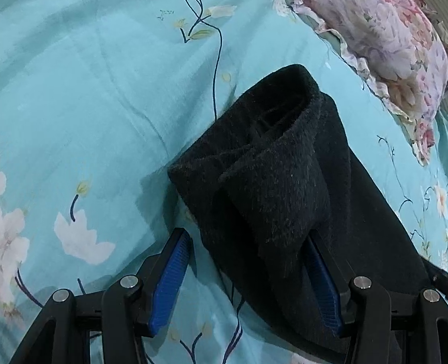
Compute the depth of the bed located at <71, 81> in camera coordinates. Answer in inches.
4.0 in.
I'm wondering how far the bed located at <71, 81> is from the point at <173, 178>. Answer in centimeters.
7.4 cm.
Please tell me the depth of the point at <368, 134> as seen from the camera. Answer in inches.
10.5 in.
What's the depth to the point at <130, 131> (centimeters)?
11.0 cm.
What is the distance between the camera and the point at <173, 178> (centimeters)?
11.0 cm.
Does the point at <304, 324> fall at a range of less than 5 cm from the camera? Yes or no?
No.
